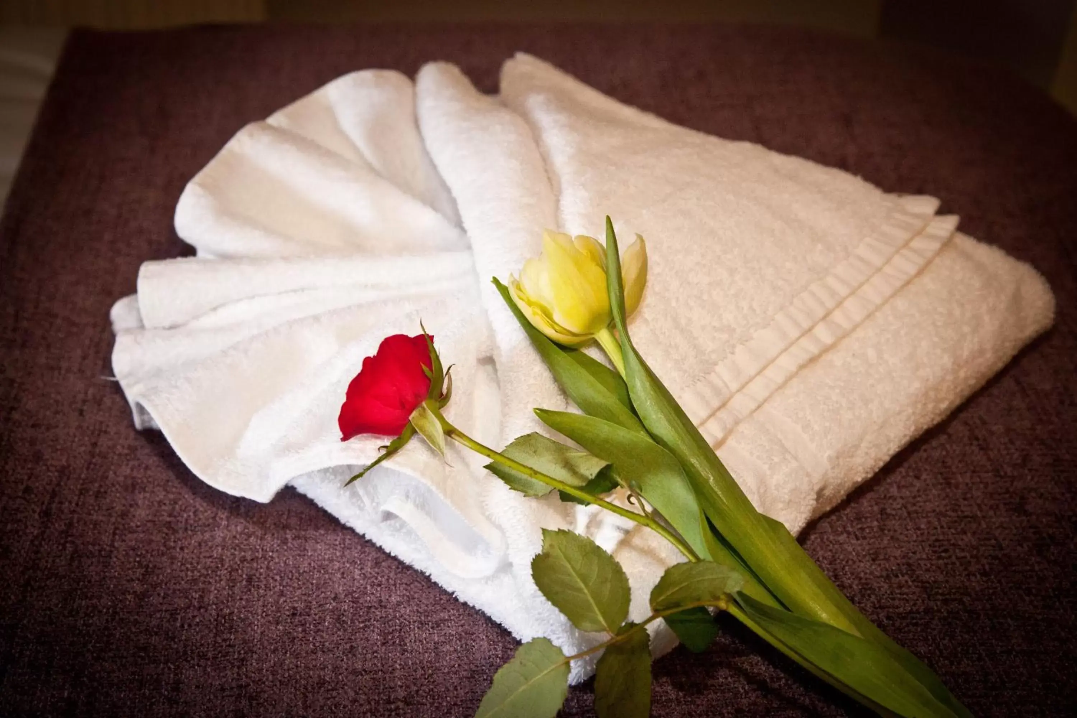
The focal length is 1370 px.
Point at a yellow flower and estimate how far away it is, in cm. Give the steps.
Pixel: (575, 287)
Endpoints: (516, 305), (646, 264)
Size in the image = sqrt((646 - 516)^2 + (305 - 264)^2) = 136 px
Physical size: about 5.9 cm
Depth = focal length * physical size / size in the image = 1370 * 5.9 / 136 = 59.4 cm
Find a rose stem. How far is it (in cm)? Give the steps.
Pixel: (564, 488)
Endpoints: (437, 416), (698, 556)
Size in the image = sqrt((698 - 437)^2 + (556 - 416)^2) = 296 px
Physical size: about 12.1 cm
Depth = focal length * physical size / size in the image = 1370 * 12.1 / 296 = 56.0 cm
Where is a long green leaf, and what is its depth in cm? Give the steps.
Pixel: (718, 479)
Endpoints: (609, 221), (851, 631)
Size in the image = sqrt((851 - 609)^2 + (631 - 221)^2) = 476 px
Physical size: about 20.3 cm
Depth = focal length * physical size / size in the image = 1370 * 20.3 / 476 = 58.4 cm
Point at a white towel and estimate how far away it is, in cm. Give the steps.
Pixel: (469, 219)
Endpoints: (113, 309), (1050, 316)
Size in the image = sqrt((1050 - 113)^2 + (316 - 309)^2) = 937 px
Physical size: about 48.1 cm
Depth = focal length * physical size / size in the image = 1370 * 48.1 / 937 = 70.3 cm
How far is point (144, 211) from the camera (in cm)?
83.9
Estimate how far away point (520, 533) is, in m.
0.60
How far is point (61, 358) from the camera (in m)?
0.75
